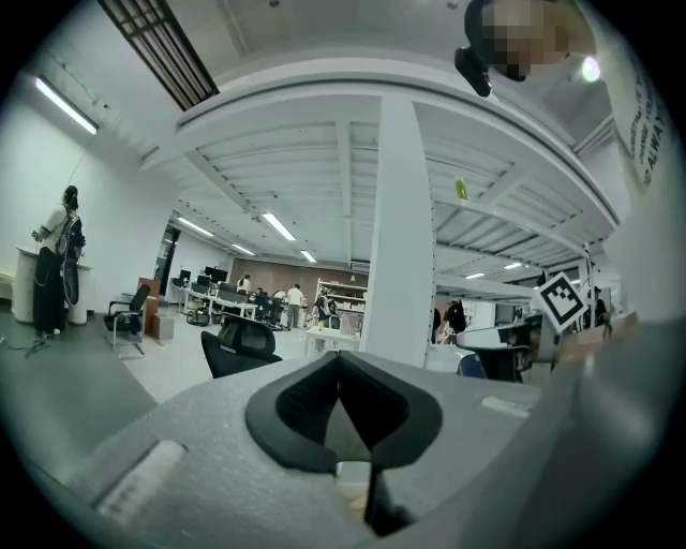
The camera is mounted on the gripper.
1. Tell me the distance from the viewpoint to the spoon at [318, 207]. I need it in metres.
can't see any spoon
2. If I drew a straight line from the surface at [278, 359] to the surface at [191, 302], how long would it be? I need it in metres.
5.14 metres
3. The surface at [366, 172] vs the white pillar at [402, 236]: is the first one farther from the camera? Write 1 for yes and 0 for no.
1
